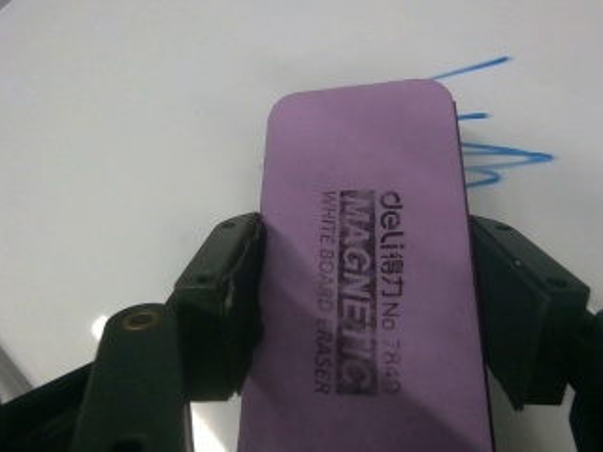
<question>Say whether the spot at pixel x=136, y=181 sits closer to the lens than the spot at pixel x=287, y=221 does. Yes or no?</question>
<answer>No.</answer>
<question>Say whether the spot at pixel x=91, y=130 sits closer to the lens than the spot at pixel x=349, y=424 does. Yes or no?</question>
<answer>No.</answer>
<question>Say whether the spot at pixel x=472, y=349 sits closer to the lens than the spot at pixel x=2, y=59 does. Yes or no?</question>
<answer>Yes.</answer>
<question>Tell me the distance from the viewpoint to the spot at pixel x=159, y=162. Answer in a sentence.</question>
<answer>Seen from the camera, the spot at pixel x=159, y=162 lies at a depth of 6.1 inches.</answer>
<question>How far is it from the spot at pixel x=472, y=349 over to the spot at pixel x=287, y=221? Answer in a sentence.</question>
<answer>The vector from the spot at pixel x=472, y=349 to the spot at pixel x=287, y=221 has a length of 1.8 inches.</answer>
<question>Determine the distance from the spot at pixel x=349, y=424 to the spot at pixel x=91, y=130. Answer in a sentence.</question>
<answer>As the crow flies, the spot at pixel x=349, y=424 to the spot at pixel x=91, y=130 is 6.0 inches.</answer>
